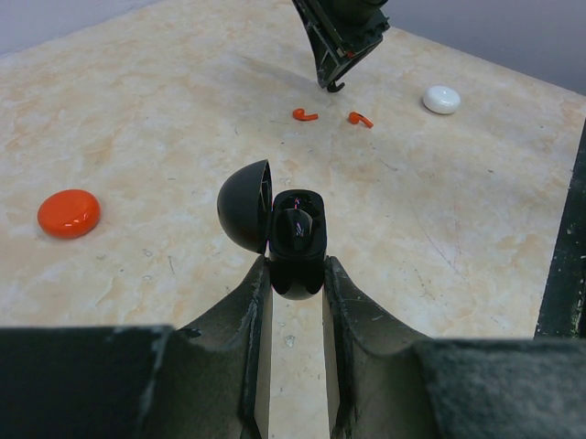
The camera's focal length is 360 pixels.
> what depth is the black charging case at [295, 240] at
12.2 cm.
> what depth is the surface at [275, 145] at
41.7 cm.
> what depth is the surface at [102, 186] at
35.5 cm.
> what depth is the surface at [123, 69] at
48.8 cm.
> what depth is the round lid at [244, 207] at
11.7 cm.
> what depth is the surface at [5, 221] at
32.0 cm.
